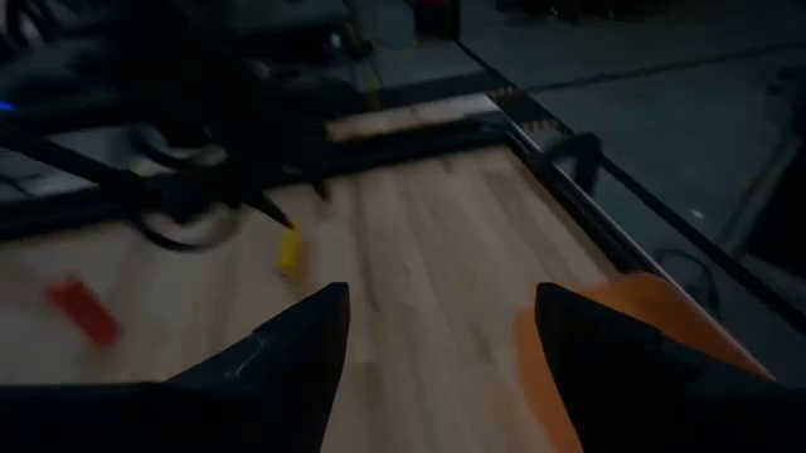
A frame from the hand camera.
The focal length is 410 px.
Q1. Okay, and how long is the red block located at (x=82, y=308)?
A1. ~3.1 in

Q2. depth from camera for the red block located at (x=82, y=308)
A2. ~14.2 in

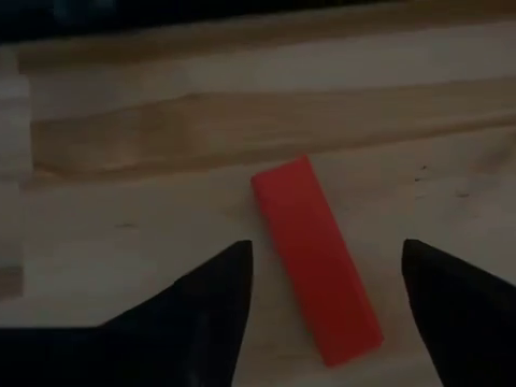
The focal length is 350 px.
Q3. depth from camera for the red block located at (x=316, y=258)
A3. ~5.4 in

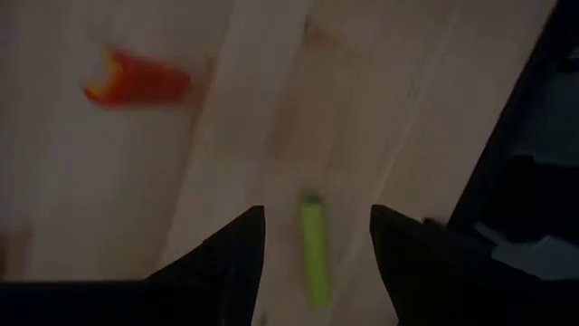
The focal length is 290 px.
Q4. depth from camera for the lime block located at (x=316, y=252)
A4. ~8.7 in

